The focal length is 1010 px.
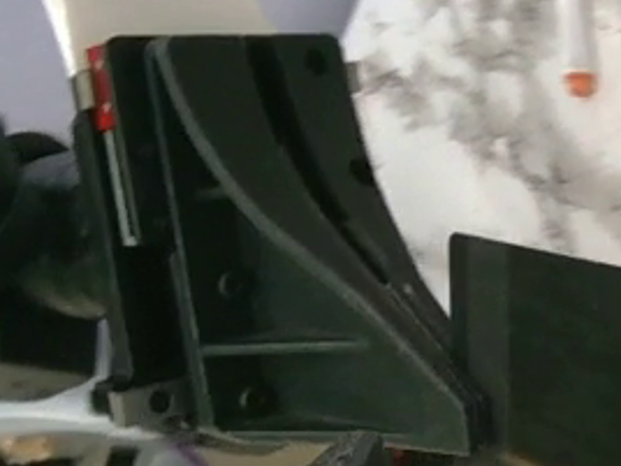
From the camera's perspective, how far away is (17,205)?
12.73 inches

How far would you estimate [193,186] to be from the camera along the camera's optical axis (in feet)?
0.854

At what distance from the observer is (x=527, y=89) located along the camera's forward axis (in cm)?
48.7

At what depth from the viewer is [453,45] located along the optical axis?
563 millimetres

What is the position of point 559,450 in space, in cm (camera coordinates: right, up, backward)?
(5.0, -4.4, -19.9)

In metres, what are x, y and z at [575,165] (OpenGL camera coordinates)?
(0.117, 0.031, -0.439)

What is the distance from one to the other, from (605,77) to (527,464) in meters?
0.266

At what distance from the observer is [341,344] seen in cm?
24.1

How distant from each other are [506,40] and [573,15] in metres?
0.064

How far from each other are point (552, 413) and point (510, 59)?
335mm

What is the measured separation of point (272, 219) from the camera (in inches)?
9.70

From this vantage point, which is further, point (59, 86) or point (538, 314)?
point (59, 86)

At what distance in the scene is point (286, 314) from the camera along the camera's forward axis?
256 mm

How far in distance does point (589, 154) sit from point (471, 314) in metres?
0.239

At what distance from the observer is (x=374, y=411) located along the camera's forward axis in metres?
0.240

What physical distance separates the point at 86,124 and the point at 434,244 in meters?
0.302

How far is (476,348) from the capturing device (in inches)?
8.52

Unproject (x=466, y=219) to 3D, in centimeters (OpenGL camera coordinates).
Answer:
(8.0, 0.8, -51.8)
